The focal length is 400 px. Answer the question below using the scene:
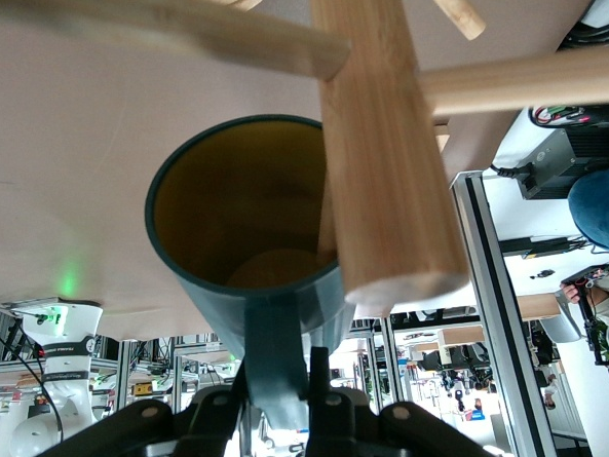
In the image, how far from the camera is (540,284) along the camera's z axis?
1.517 metres

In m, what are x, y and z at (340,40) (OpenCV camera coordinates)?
(0.008, -0.041, 0.087)

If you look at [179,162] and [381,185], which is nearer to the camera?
[381,185]

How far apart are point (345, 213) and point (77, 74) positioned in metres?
0.412

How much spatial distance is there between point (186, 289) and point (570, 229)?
1063mm

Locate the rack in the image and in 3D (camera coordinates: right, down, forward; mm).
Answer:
(390, 148), at (17, -16, 78)

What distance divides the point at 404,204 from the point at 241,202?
0.113 m

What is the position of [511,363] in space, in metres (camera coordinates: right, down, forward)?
(0.274, 0.178, 0.514)

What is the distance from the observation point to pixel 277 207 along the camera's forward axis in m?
0.181

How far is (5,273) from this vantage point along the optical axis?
87.2 centimetres

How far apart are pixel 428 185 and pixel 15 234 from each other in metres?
0.819

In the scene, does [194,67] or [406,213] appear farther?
[194,67]

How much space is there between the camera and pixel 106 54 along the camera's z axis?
1.221 feet

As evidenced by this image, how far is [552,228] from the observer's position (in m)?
0.924

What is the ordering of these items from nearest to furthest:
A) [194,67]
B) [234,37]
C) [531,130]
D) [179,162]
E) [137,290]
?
1. [234,37]
2. [179,162]
3. [194,67]
4. [531,130]
5. [137,290]

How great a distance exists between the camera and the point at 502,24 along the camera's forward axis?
1.227 ft

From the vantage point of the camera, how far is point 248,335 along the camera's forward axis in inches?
4.54

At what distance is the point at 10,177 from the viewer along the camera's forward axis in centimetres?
54.0
